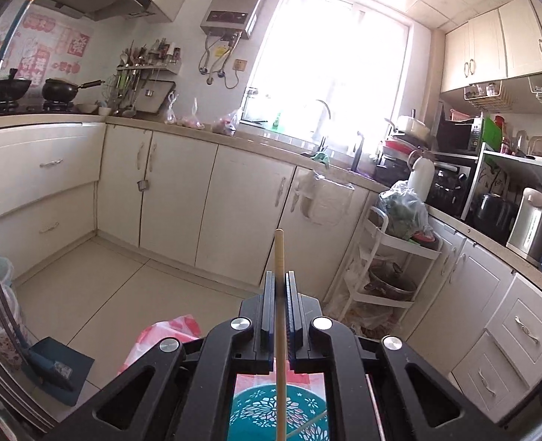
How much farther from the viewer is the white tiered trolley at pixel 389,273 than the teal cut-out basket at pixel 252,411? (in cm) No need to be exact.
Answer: Approx. 79 centimetres
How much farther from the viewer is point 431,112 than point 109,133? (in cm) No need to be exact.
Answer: Approx. 27 centimetres
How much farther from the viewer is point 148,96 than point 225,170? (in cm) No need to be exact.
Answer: Approx. 25 centimetres
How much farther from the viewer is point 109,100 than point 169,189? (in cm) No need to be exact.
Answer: Approx. 17 centimetres
